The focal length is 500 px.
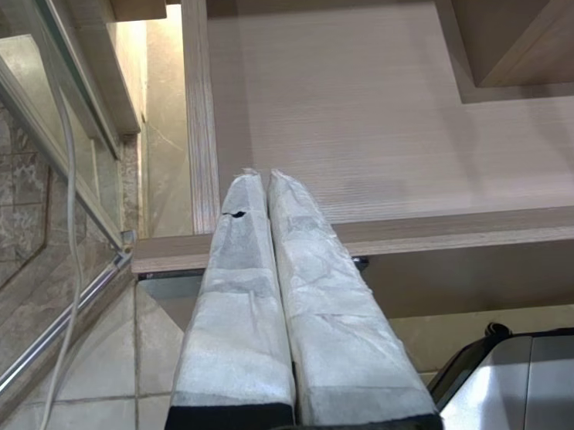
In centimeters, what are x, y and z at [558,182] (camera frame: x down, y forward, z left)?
(-2.9, 47.6, -23.7)

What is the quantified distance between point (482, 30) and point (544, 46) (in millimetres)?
55

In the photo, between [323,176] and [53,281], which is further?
[53,281]

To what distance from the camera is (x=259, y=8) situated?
19.78 inches

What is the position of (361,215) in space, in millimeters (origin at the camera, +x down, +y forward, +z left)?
(1, 444, -61)

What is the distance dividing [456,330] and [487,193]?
10.62 inches

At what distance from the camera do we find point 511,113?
494mm

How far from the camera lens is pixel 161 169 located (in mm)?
712

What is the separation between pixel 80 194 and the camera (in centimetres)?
44.2

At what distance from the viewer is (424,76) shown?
1.631 feet

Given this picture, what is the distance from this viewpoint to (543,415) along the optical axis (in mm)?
417

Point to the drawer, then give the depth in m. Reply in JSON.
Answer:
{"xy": [499, 225], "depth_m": 0.222}

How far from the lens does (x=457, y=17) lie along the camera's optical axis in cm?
51.6

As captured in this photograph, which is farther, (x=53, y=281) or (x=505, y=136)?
(x=53, y=281)

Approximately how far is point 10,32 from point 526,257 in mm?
330

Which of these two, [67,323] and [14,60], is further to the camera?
[67,323]

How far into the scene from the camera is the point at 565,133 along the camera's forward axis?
19.46 inches

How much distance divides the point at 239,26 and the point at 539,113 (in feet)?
0.970
